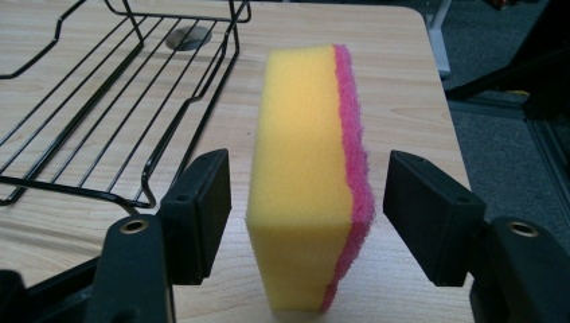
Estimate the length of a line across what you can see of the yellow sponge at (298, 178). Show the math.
Actual size ≈ 2.8 cm
Opposite edges: (252, 178), (367, 178)
Size in pixels = 367 − 252 = 115 px
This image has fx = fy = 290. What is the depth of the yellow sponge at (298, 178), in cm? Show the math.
Depth = focal length × actual size ÷ size in pixels = 290 × 2.8 ÷ 115 = 7.1 cm
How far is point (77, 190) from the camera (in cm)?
14.7
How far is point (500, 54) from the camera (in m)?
1.331
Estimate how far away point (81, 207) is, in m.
0.193
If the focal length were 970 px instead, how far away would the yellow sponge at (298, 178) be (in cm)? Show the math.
Depth = focal length × actual size ÷ size in pixels = 970 × 2.8 ÷ 115 = 23.6 cm
